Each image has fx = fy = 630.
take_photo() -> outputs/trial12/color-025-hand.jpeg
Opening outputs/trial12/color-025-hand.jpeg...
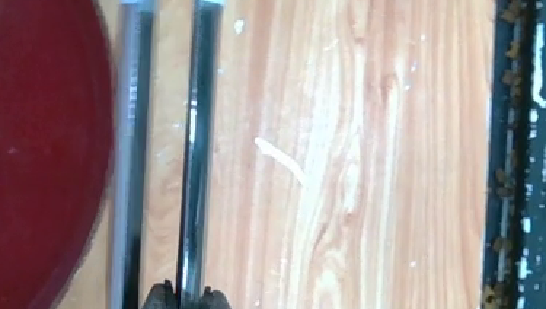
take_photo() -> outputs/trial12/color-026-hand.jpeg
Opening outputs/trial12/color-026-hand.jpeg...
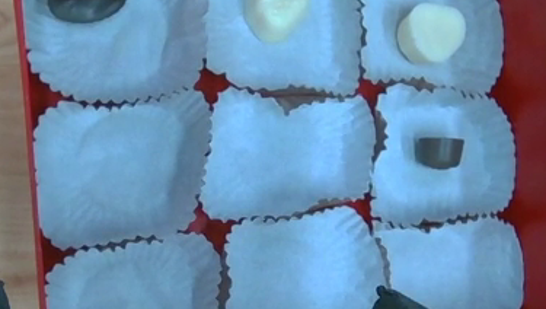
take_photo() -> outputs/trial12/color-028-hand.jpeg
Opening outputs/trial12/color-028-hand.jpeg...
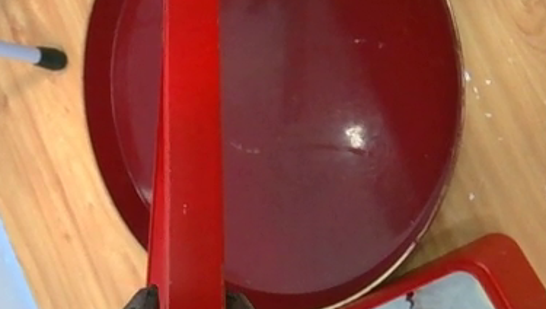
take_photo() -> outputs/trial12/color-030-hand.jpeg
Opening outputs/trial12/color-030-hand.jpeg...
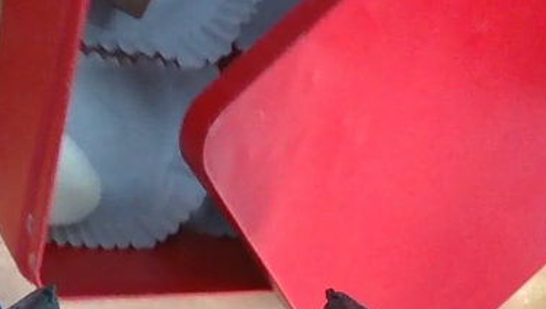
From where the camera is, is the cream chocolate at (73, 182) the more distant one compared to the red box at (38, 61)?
yes
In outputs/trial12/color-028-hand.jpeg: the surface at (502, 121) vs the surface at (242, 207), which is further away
The surface at (242, 207).
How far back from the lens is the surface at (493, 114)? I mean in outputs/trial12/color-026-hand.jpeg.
Roughly 0.350 m from the viewpoint.
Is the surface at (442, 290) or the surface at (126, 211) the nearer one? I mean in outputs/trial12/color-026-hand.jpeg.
The surface at (126, 211) is nearer the lens.
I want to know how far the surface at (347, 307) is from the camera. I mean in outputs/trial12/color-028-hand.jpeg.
About 0.399 m.
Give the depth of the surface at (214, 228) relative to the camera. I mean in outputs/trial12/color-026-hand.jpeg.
It's about 0.301 m away.
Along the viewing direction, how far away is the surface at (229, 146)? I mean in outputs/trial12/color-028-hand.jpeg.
The surface at (229, 146) sits about 0.466 m away.
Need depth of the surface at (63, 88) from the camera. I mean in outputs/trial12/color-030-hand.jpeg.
Approximately 0.157 m.
